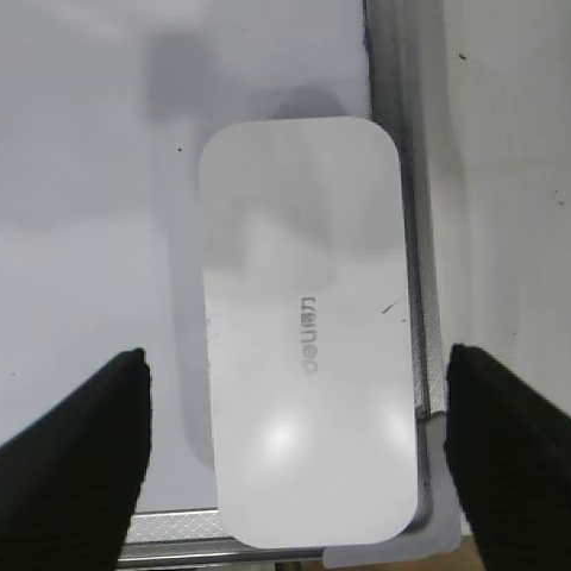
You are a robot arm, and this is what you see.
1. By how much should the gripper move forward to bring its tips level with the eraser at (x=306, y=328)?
Estimated 0.046 m.
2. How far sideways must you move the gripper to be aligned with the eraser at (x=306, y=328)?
0.004 m to the right or so.
